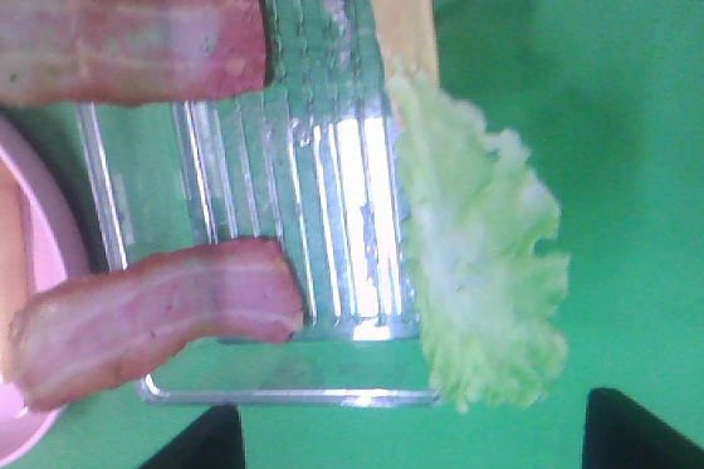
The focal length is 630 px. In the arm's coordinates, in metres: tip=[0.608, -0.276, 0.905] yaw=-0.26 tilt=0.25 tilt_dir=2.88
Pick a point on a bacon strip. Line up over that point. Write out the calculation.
Bacon strip: pixel (93, 333)
Going straight down, the gripper lands at: (461, 288)
Error right in the picture ≈ -0.135 m
Error up in the picture ≈ -0.033 m
Picture right, in the arm's axes = (cos(yaw), sin(yaw)) = (cos(-0.26), sin(-0.26)) = (0.966, -0.257)
Picture up, in the arm's axes = (-sin(yaw), cos(yaw)) = (0.257, 0.966)
Move = error right · picture right + error up · picture up = -0.135 · (0.966, -0.257) + (-0.033) · (0.257, 0.966) = (-0.139, 0.003) m
Target = tip + move = (0.608, -0.276) + (-0.139, 0.003) = (0.469, -0.273) m
Distance to move = √((-0.139)² + 0.003²) = 0.139 m
Lined up already (within 0.02 m)? 0.139 ≥ 0.02, so no
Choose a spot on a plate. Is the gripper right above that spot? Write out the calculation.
Plate: pixel (54, 239)
Going straight down, the gripper lands at: (461, 288)
Error right in the picture ≈ -0.178 m
Error up in the picture ≈ -0.011 m, after correcting for the viewing angle (in raw pixels, the point is above the landing spot)
Picture right, in the arm's axes = (cos(yaw), sin(yaw)) = (cos(-0.26), sin(-0.26)) = (0.966, -0.257)
Picture up, in the arm's axes = (-sin(yaw), cos(yaw)) = (0.257, 0.966)
Move = error right · picture right + error up · picture up = -0.178 · (0.966, -0.257) + (-0.011) · (0.257, 0.966) = (-0.175, 0.035) m
Target = tip + move = (0.608, -0.276) + (-0.175, 0.035) = (0.433, -0.241) m
Distance to move = √((-0.175)² + 0.035²) = 0.178 m
Lined up (within 0.02 m)? 0.178 ≥ 0.02, so no
